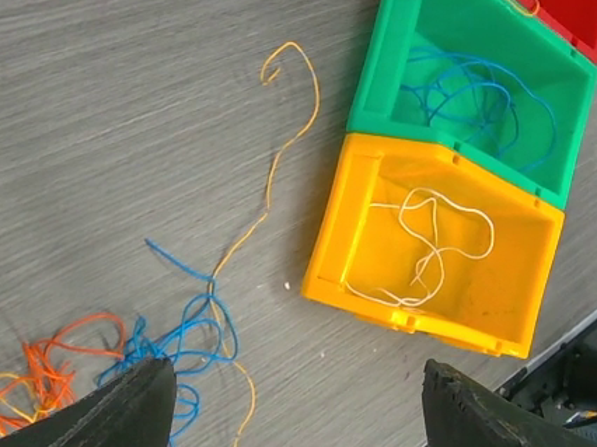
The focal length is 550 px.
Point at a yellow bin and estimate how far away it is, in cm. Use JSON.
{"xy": [402, 196], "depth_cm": 43.9}
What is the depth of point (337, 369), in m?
0.432
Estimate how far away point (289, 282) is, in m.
0.404
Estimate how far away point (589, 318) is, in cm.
58.9
